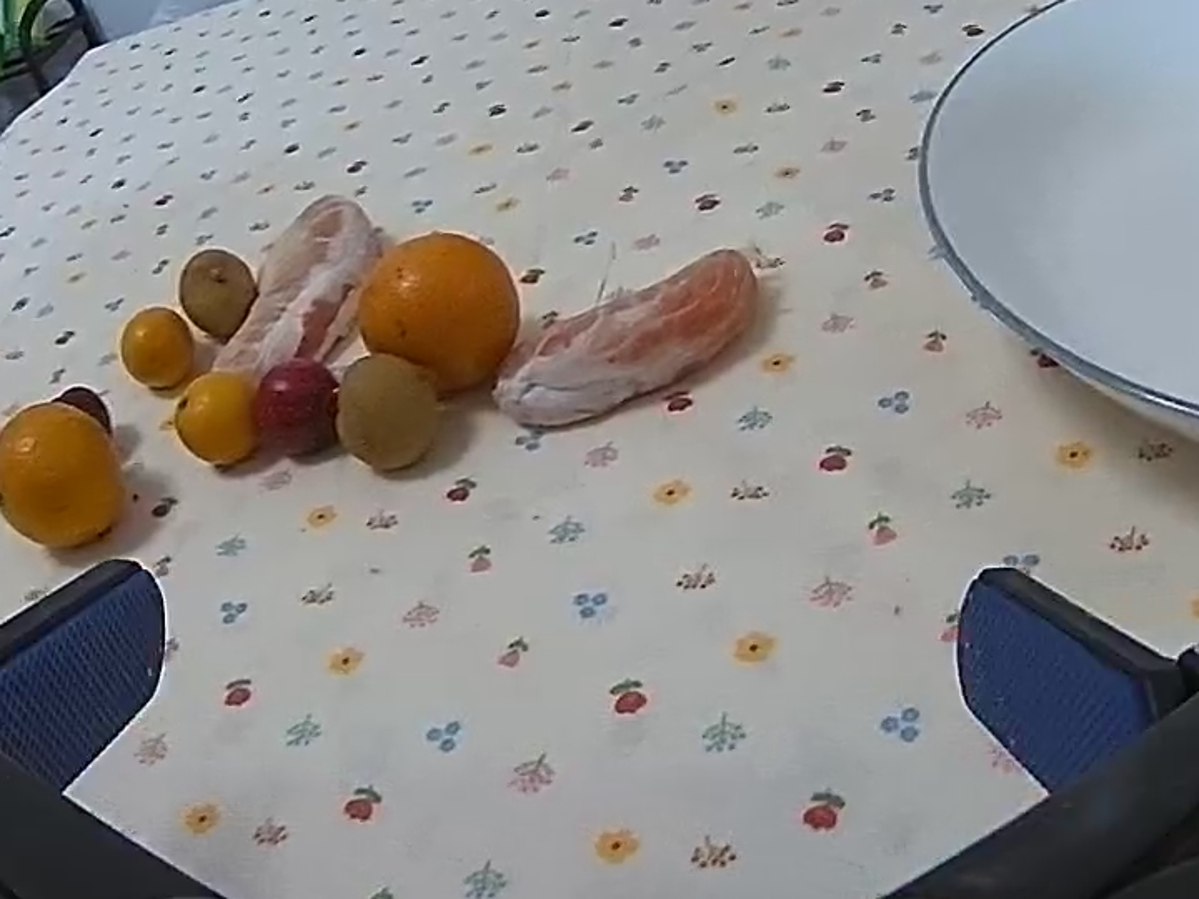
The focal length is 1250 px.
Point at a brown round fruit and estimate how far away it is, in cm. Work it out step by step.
Position in the image: (385, 407)
Edge pixels: (388, 355), (388, 470)
Span in the image = 470 − 355 = 115 px
Actual span ≈ 2.8 cm
Distance = focal length × actual span / span in the image = 1250 × 2.8 / 115 = 30.4 cm
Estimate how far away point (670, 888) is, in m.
0.197
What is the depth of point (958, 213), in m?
0.273
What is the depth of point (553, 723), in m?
0.234
